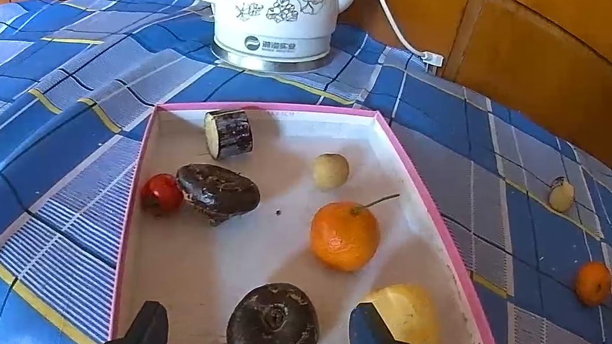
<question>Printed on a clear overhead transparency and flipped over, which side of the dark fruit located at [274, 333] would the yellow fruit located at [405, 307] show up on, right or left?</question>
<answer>left</answer>
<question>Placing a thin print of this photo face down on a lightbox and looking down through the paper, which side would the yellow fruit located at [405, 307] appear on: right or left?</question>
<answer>left</answer>
